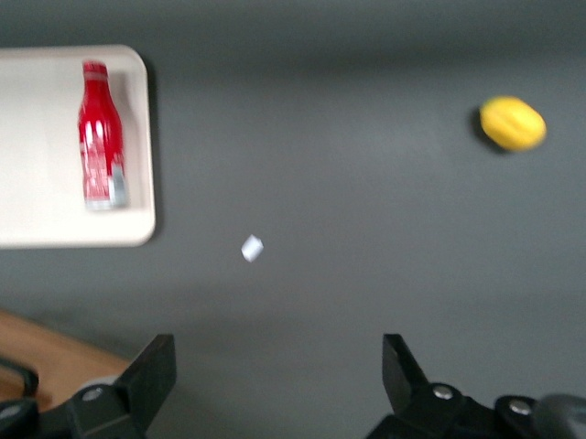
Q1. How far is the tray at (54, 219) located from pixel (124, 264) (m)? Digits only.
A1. 0.120

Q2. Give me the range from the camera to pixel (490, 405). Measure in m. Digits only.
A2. 0.518

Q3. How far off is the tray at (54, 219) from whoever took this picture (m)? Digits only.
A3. 0.505

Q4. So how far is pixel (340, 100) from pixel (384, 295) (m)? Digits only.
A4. 0.286

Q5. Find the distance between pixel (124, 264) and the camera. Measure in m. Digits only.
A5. 0.510

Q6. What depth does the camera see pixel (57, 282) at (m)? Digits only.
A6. 0.512

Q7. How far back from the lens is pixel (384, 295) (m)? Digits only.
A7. 0.509

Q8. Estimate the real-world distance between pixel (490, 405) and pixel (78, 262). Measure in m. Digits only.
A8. 0.643

